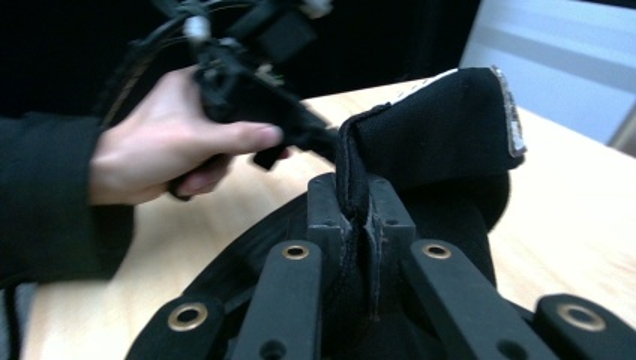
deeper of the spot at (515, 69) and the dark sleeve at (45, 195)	the spot at (515, 69)
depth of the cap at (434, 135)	136 millimetres
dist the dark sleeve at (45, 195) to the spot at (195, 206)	116 millimetres
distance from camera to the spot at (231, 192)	304 millimetres
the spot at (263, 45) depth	187 millimetres
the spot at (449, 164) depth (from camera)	145 millimetres
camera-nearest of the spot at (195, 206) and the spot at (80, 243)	the spot at (80, 243)
